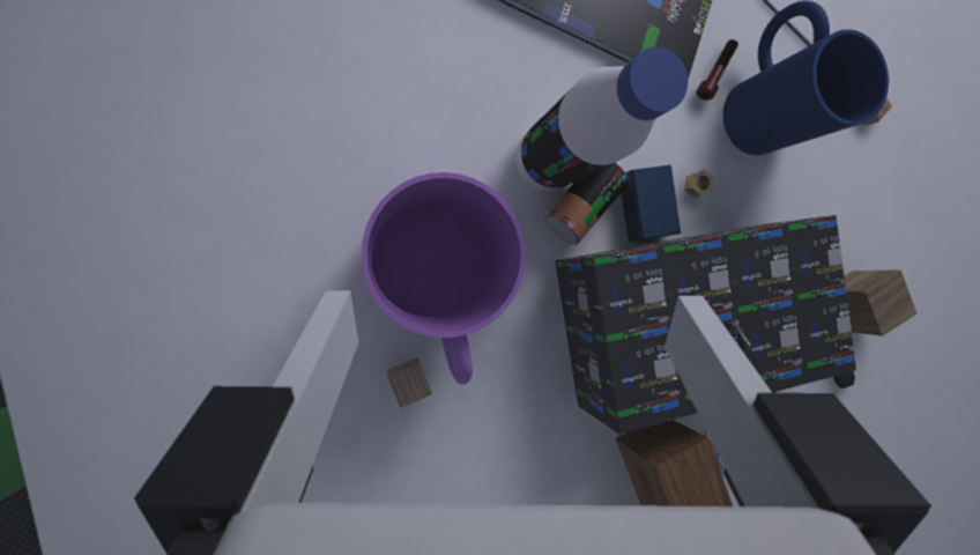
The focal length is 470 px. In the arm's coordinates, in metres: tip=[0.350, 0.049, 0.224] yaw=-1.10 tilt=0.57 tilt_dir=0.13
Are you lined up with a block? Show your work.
Block: at (408, 382)
Where the gripper would land: (443, 294)
Gap right in the image ≈ -0.025 m
Gap up in the image ≈ -0.059 m
Image right, in the arm's axes = (cos(yaw), sin(yaw)) = (cos(-1.10), sin(-1.10)) = (0.454, -0.891)
Image up, in the arm's axes = (-sin(yaw), cos(yaw)) = (0.891, 0.454)
Move = gap right × image right + gap up × image up = -0.025 × (0.454, -0.891) + (-0.059) × (0.891, 0.454) = (-0.064, -0.005) m
New position = tip + move = (0.350, 0.049) + (-0.064, -0.005) = (0.286, 0.044) m
Length of the move = √((-0.064)² + (-0.005)²) = 0.064 m
Lined up (within 0.02 m)? 0.064 ≥ 0.02, so no
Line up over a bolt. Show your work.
Bolt: at (740, 332)
Where the gripper would land: (443, 294)
Gap right in the image ≈ 0.198 m
Gap up in the image ≈ -0.022 m
Image right, in the arm's axes = (cos(yaw), sin(yaw)) = (cos(-1.10), sin(-1.10)) = (0.454, -0.891)
Image up, in the arm's axes = (-sin(yaw), cos(yaw)) = (0.891, 0.454)
Move = gap right × image right + gap up × image up = 0.198 × (0.454, -0.891) + (-0.022) × (0.891, 0.454) = (0.070, -0.186) m
New position = tip + move = (0.350, 0.049) + (0.070, -0.186) = (0.420, -0.137) m
Length of the move = √(0.070² + (-0.186)²) = 0.199 m
Already lined up (within 0.02 m)? 0.199 ≥ 0.02, so no
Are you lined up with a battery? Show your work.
Battery: at (586, 202)
Where the gripper would land: (443, 294)
Gap right in the image ≈ 0.100 m
Gap up in the image ≈ 0.068 m
Image right, in the arm's axes = (cos(yaw), sin(yaw)) = (cos(-1.10), sin(-1.10)) = (0.454, -0.891)
Image up, in the arm's axes = (-sin(yaw), cos(yaw)) = (0.891, 0.454)
Move = gap right × image right + gap up × image up = 0.100 × (0.454, -0.891) + 0.068 × (0.891, 0.454) = (0.106, -0.058) m
New position = tip + move = (0.350, 0.049) + (0.106, -0.058) = (0.456, -0.009) m
Length of the move = √(0.106² + (-0.058)²) = 0.121 m
Lined up (within 0.02 m)? 0.121 ≥ 0.02, so no
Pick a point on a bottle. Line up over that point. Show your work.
Bottle: at (601, 119)
Where the gripper would land: (443, 294)
Gap right in the image ≈ 0.066 m
Gap up in the image ≈ 0.097 m
Image right, in the arm's axes = (cos(yaw), sin(yaw)) = (cos(-1.10), sin(-1.10)) = (0.454, -0.891)
Image up, in the arm's axes = (-sin(yaw), cos(yaw)) = (0.891, 0.454)
Move = gap right × image right + gap up × image up = 0.066 × (0.454, -0.891) + 0.097 × (0.891, 0.454) = (0.116, -0.015) m
New position = tip + move = (0.350, 0.049) + (0.116, -0.015) = (0.466, 0.034) m
Length of the move = √(0.116² + (-0.015)²) = 0.117 m
Already lined up (within 0.02 m)? 0.117 ≥ 0.02, so no
